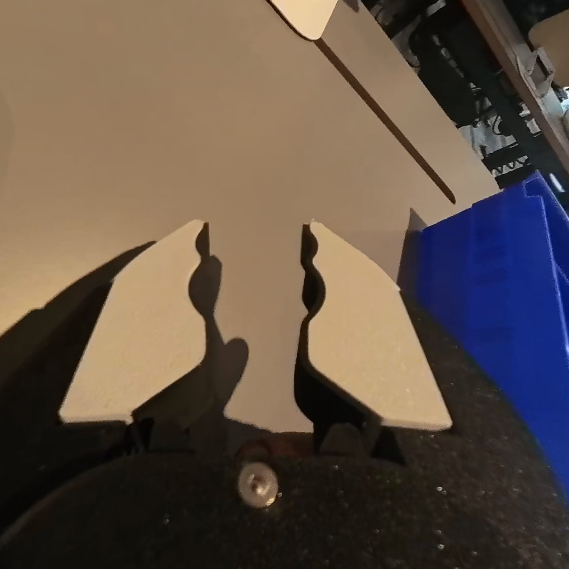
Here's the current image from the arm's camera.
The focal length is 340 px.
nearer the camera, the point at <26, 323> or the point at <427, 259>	The point at <26, 323>.
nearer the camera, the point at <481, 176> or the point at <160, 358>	The point at <160, 358>.
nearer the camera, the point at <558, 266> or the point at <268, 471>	The point at <268, 471>.
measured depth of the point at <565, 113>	185.5 cm.
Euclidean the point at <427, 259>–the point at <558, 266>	12.6 cm.
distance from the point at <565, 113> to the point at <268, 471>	251.9 cm.
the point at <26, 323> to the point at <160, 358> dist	8.6 cm.
